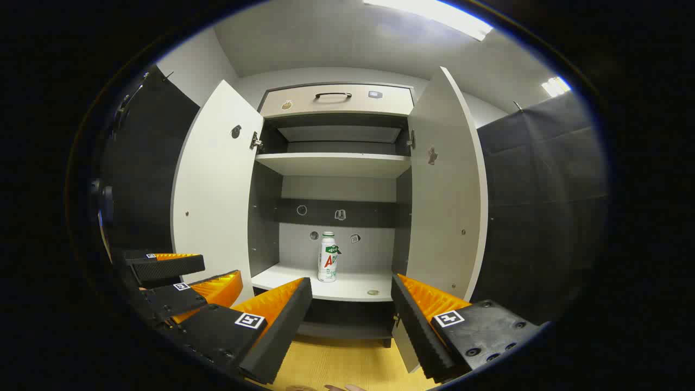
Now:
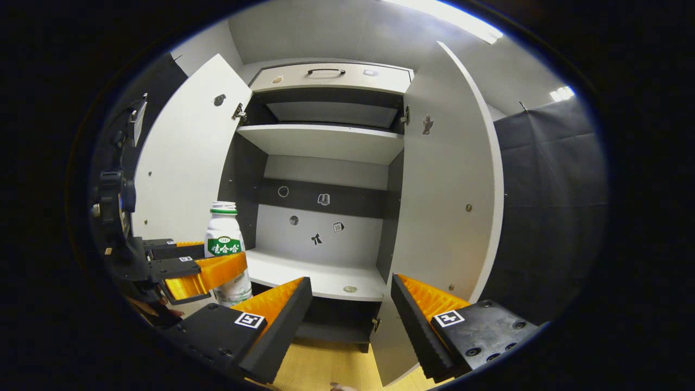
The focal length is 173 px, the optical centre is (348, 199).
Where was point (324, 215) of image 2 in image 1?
[341, 229]
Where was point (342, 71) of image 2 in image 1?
[348, 95]
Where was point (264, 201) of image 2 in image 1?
[284, 220]
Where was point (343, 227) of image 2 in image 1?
[360, 238]
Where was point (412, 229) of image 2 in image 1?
[423, 242]
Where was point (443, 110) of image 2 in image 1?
[445, 146]
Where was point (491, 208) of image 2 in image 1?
[477, 233]
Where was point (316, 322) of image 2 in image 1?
[341, 324]
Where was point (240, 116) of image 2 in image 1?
[256, 145]
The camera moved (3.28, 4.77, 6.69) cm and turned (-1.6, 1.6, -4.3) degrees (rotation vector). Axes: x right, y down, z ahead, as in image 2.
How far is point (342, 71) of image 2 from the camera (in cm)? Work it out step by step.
Match in image 1: (348, 95)
Lens distortion: too large to triangulate
Depth ≈ 38.7 cm
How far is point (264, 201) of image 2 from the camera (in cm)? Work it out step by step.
Match in image 1: (284, 220)
Lens distortion: too large to triangulate
Depth ≈ 63.0 cm
